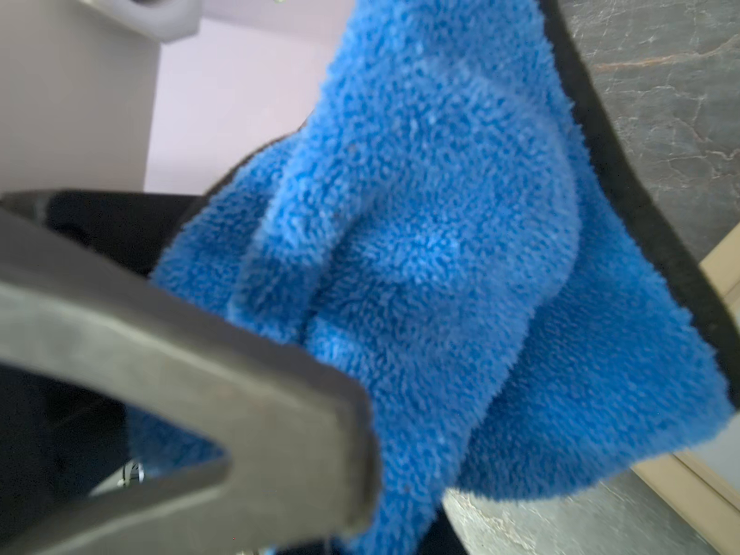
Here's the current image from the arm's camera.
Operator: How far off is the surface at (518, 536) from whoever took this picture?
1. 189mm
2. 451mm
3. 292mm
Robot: 1
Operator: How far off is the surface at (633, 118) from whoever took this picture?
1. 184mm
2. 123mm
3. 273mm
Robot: 3
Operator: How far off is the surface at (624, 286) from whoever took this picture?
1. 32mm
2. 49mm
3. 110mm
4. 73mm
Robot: 4
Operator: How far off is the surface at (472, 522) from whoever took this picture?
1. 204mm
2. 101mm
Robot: 1
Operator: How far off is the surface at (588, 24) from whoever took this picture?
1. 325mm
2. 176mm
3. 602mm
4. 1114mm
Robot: 1
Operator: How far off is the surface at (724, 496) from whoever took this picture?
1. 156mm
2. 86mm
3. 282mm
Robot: 1
